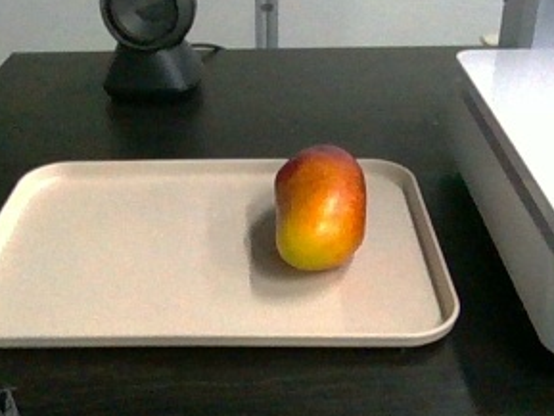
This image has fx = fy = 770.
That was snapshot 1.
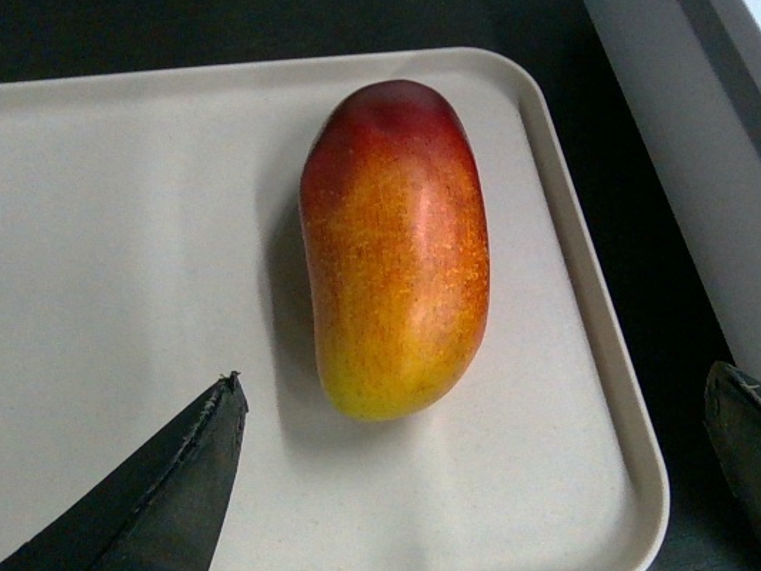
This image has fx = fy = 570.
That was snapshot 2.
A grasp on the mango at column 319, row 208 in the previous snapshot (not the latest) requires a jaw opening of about 58 millimetres.
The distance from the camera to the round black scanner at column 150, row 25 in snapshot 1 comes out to 739 millimetres.
